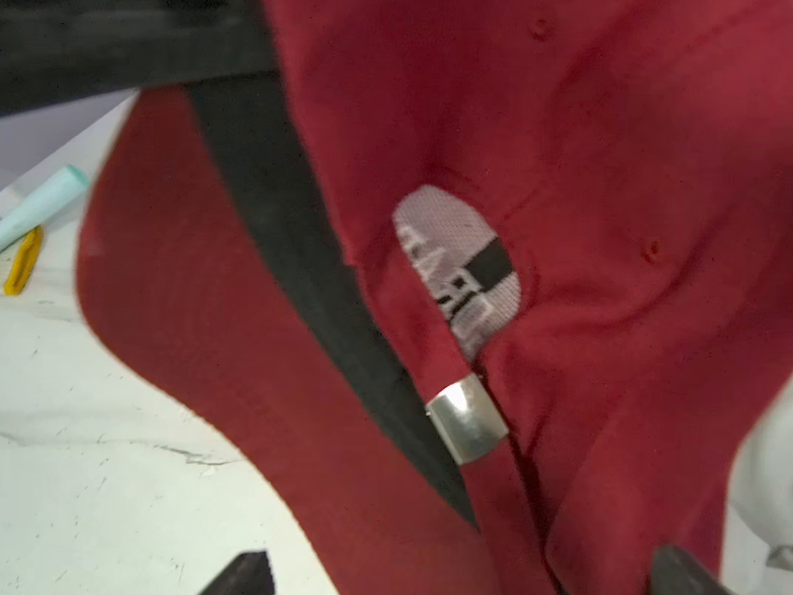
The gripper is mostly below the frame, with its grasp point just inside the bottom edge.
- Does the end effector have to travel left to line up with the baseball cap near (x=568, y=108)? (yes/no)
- no
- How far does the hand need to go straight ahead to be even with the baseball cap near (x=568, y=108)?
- 8.1 cm
